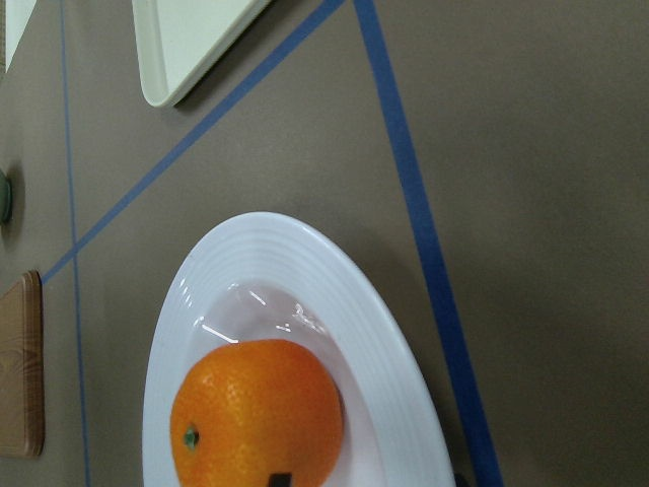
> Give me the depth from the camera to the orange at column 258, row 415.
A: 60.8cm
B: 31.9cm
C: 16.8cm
C
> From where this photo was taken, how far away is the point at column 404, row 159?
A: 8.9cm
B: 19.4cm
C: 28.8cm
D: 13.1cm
B
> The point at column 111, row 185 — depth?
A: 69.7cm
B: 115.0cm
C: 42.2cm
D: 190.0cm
C
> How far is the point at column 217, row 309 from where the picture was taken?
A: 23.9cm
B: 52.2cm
A
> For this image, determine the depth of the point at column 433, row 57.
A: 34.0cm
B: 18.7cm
B
